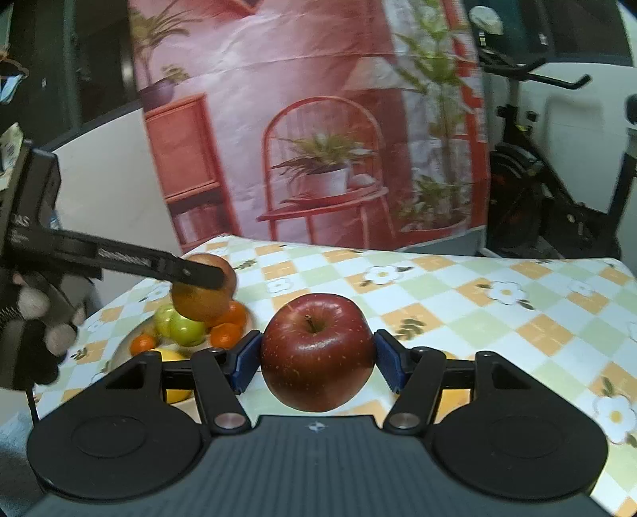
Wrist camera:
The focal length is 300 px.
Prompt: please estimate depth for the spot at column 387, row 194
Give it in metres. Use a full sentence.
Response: The camera sees the spot at column 387, row 194 at a depth of 1.015 m.

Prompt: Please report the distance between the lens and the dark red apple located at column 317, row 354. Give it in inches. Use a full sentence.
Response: From the viewpoint of this photo, the dark red apple located at column 317, row 354 is 4.4 in away.

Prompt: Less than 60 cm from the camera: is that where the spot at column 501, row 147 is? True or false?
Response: False.

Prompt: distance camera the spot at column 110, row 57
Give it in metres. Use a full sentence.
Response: The spot at column 110, row 57 sits 0.892 m from the camera.

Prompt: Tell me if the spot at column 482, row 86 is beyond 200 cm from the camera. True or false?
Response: False.

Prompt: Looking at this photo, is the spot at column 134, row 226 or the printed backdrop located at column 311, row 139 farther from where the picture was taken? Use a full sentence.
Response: As for the spot at column 134, row 226 and the printed backdrop located at column 311, row 139, the farther away is the spot at column 134, row 226.

